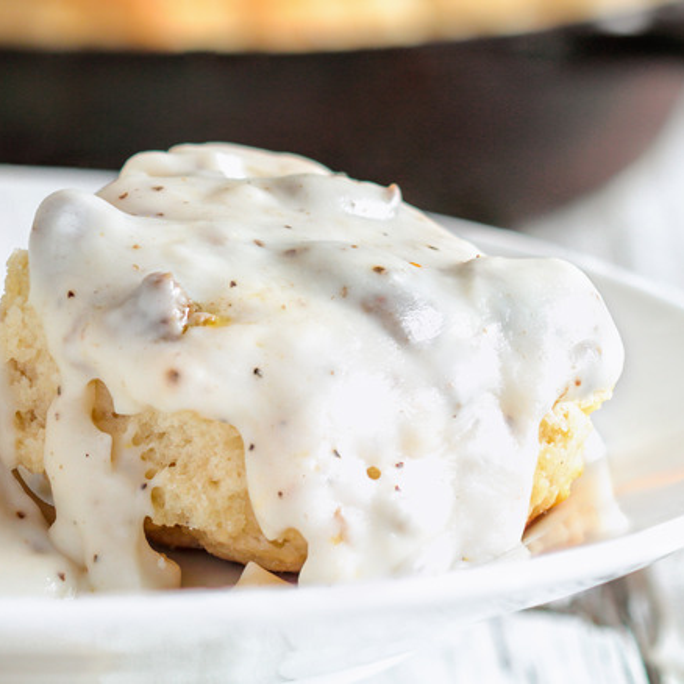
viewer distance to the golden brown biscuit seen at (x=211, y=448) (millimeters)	249
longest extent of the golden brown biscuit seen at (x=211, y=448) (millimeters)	70
